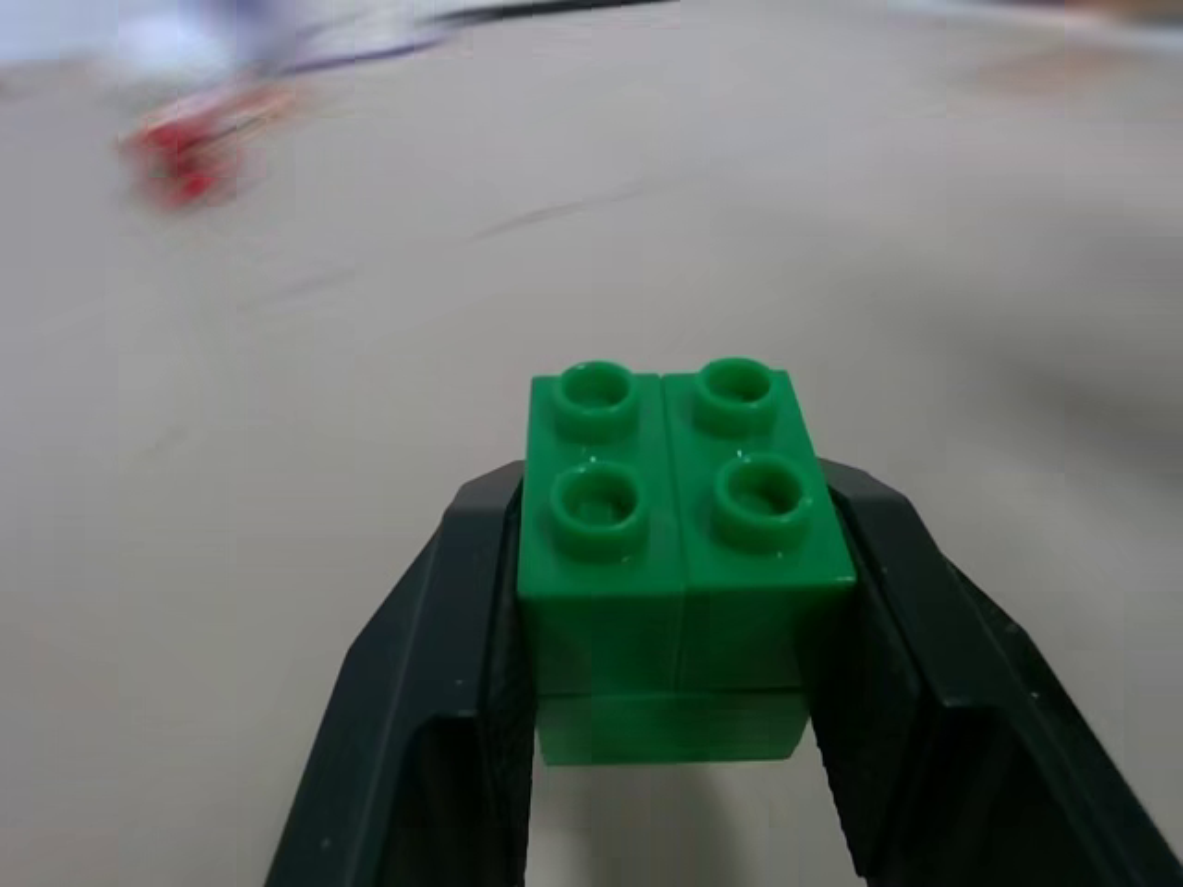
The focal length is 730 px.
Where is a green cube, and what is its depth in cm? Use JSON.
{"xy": [675, 536], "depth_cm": 7.1}
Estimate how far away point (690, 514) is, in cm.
7.3
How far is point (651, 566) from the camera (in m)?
0.07
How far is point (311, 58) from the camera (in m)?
0.45
